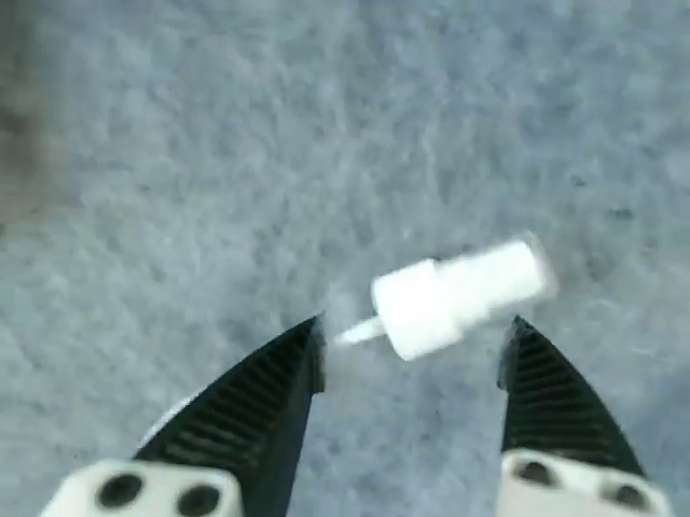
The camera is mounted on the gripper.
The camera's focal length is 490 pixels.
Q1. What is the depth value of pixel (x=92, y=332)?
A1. 16.3 cm

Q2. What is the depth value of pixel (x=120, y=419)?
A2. 17.7 cm

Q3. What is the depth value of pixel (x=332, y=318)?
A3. 14.6 cm

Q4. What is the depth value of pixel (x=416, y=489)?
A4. 16.7 cm

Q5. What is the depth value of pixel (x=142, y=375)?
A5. 16.7 cm

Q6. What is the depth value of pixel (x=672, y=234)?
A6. 12.2 cm

